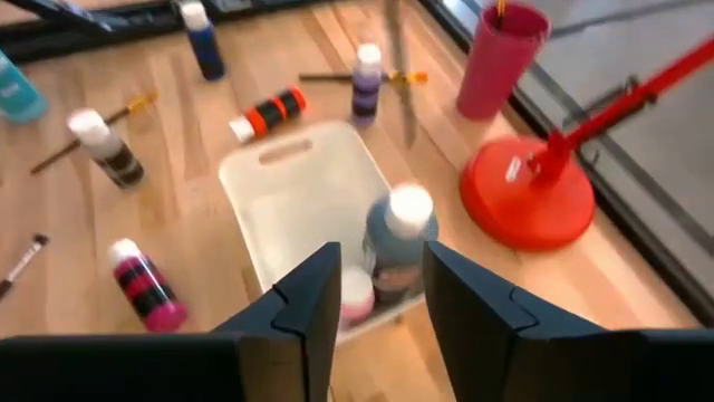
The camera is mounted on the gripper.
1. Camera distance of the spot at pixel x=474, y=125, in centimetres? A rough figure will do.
48 centimetres.
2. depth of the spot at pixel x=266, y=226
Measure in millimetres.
391 millimetres.
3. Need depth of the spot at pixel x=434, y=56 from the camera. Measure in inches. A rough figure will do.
22 inches.
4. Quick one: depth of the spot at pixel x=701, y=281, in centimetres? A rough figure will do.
36 centimetres.
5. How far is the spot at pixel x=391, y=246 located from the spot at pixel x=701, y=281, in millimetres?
355 millimetres.
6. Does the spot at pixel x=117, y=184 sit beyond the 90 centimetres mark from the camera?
No.
